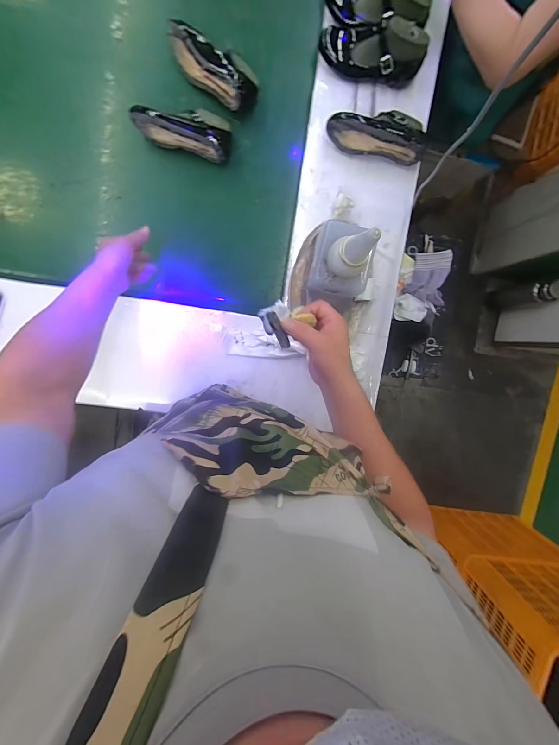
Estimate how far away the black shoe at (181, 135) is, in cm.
61.6
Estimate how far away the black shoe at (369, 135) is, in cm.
58.3
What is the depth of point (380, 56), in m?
0.534
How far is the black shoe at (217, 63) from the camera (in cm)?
61.0
